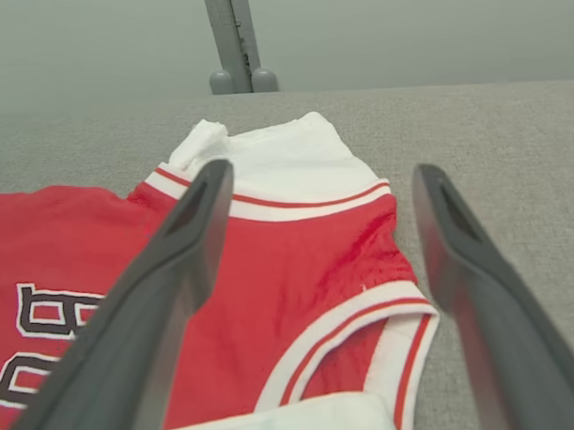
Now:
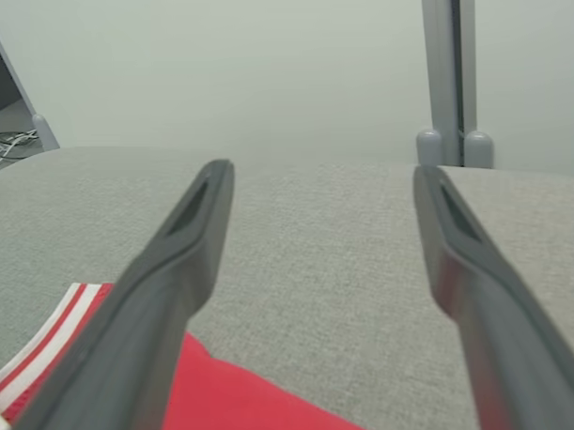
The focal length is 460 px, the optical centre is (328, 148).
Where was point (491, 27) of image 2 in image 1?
out of view
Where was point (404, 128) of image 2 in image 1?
[194, 72]
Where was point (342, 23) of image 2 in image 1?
out of view
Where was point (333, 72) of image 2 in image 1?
[116, 24]
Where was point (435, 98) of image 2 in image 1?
[220, 42]
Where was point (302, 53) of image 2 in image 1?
[80, 6]
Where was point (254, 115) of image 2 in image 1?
[40, 75]
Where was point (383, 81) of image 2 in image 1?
[168, 29]
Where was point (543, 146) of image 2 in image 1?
[318, 79]
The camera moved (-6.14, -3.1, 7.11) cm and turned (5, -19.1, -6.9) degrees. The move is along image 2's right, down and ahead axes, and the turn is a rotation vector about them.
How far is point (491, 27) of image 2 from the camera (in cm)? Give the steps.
In image 1: out of view, so can't triangulate
Depth by eye: about 57.7 cm
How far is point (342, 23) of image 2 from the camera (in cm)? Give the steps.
In image 1: out of view, so can't triangulate
Depth by eye: about 65.9 cm
